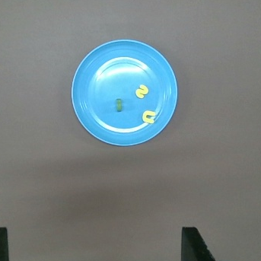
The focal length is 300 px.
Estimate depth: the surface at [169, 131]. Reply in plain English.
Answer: I'd estimate 59.4cm.
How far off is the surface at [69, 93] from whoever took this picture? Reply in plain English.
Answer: It's about 56.7cm away.
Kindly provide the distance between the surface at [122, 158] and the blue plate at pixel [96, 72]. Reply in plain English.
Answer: Straight line: 17.5cm.
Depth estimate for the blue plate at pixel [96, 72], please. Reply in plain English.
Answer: Somewhere near 55.9cm.
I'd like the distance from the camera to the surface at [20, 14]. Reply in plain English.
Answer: Depth: 53.9cm.
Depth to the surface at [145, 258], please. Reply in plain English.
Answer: About 62.6cm.
